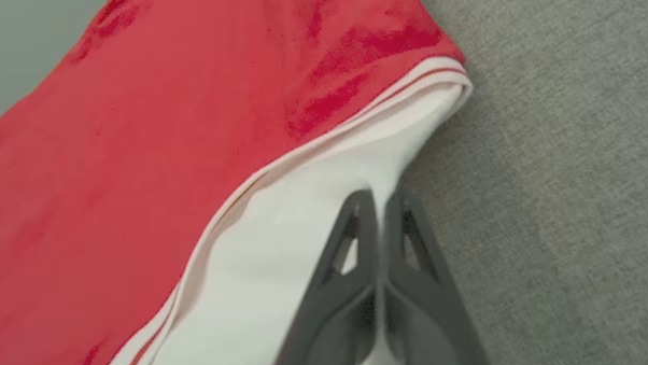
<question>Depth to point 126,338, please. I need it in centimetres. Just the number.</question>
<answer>19.8</answer>
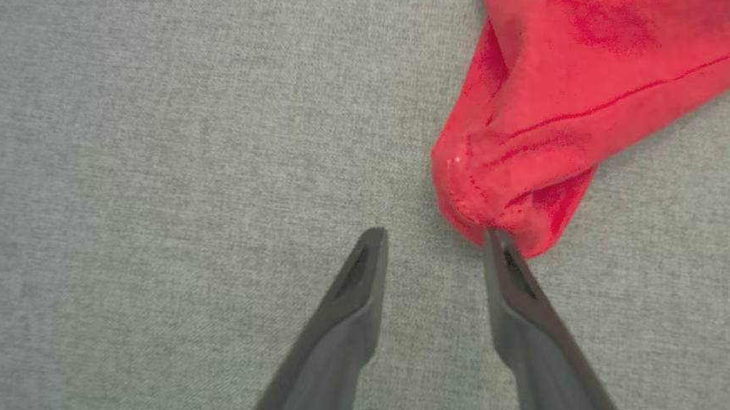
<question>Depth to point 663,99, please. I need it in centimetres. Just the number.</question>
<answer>12.9</answer>
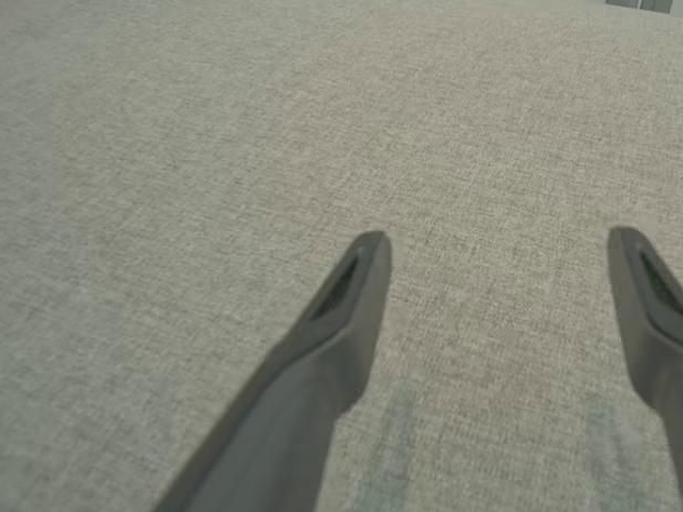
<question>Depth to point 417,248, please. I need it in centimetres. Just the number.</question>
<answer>16.8</answer>
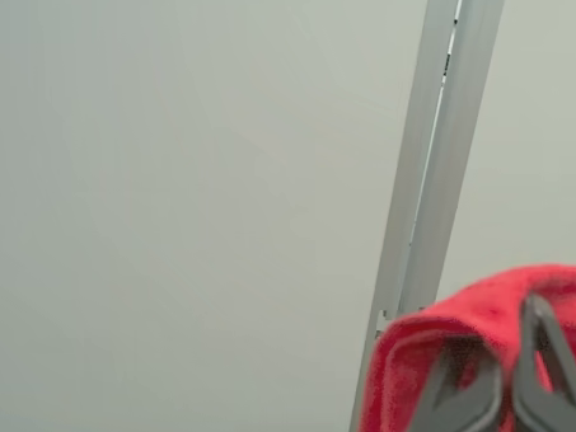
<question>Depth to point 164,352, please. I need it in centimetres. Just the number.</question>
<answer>59.9</answer>
